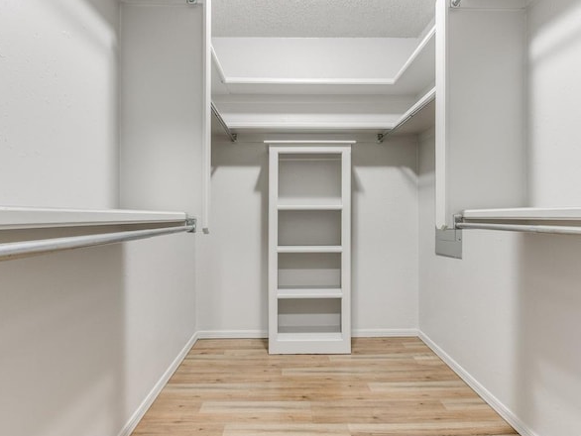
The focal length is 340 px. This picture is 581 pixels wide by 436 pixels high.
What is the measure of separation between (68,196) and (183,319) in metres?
1.39

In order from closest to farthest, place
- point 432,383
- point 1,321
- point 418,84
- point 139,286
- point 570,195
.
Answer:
point 1,321 < point 570,195 < point 139,286 < point 432,383 < point 418,84

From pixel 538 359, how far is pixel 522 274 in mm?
324

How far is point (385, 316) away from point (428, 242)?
655mm

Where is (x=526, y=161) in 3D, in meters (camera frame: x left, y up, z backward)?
(-0.91, 0.22, -1.29)

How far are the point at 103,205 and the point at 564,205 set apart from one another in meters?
1.63

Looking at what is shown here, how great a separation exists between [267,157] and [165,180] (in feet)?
4.21

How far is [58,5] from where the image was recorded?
0.99 metres

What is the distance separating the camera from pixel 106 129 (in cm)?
125

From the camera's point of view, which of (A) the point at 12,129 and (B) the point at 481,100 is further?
(B) the point at 481,100

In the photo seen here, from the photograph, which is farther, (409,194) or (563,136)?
(409,194)

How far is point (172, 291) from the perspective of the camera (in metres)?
2.00

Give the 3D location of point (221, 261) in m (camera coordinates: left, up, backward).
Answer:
(0.51, -0.32, -2.53)

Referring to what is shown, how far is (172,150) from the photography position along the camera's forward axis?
1.30 metres

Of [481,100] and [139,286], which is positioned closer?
[481,100]

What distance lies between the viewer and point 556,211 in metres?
0.81

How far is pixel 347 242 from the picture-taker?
2257mm

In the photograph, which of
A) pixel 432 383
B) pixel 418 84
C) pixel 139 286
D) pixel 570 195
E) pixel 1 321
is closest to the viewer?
pixel 1 321

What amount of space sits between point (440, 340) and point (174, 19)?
229 centimetres

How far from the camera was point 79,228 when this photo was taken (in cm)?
100

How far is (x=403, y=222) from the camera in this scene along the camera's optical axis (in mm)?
2539

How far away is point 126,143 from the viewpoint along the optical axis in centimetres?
132

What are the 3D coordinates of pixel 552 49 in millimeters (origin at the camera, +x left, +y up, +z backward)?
(-943, 608, -1192)
